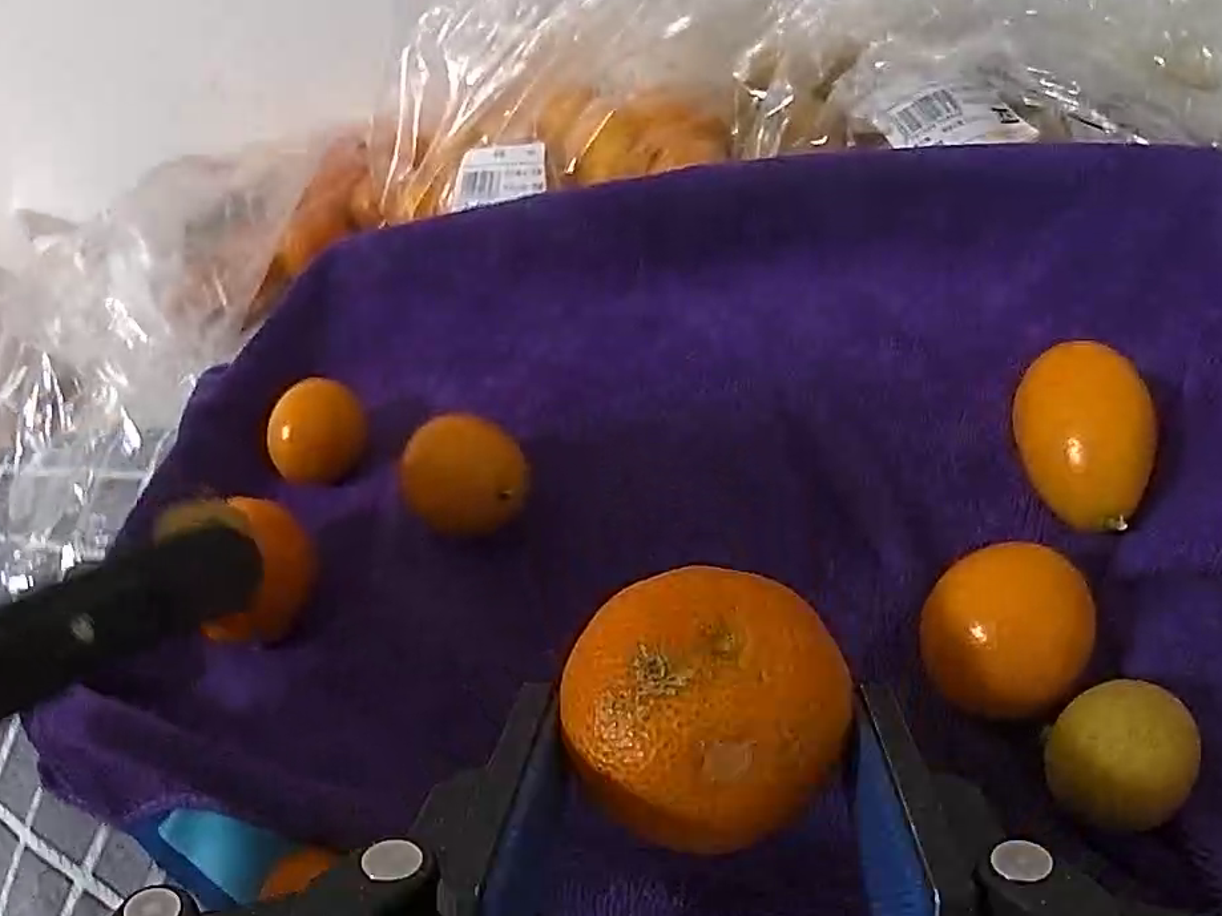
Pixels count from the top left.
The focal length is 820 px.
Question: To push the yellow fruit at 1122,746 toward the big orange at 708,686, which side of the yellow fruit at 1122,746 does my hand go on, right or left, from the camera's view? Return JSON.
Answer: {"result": "right"}

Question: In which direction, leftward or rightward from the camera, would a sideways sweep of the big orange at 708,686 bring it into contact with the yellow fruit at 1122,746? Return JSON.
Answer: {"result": "rightward"}

